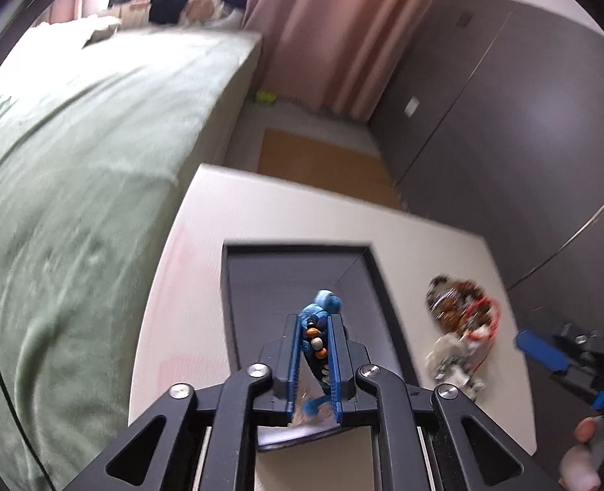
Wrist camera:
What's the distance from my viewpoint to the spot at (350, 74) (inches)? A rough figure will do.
Roughly 47in
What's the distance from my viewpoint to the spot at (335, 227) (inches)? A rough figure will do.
Roughly 10in
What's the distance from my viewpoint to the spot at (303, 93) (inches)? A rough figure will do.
Roughly 52in
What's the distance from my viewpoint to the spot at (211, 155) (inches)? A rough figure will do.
Roughly 18in
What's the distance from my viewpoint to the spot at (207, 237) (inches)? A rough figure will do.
Roughly 8in
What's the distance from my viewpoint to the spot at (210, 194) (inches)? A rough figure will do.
Roughly 9in
